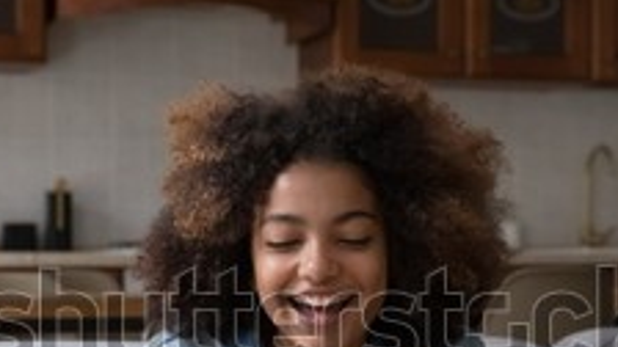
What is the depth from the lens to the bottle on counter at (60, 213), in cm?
500.8
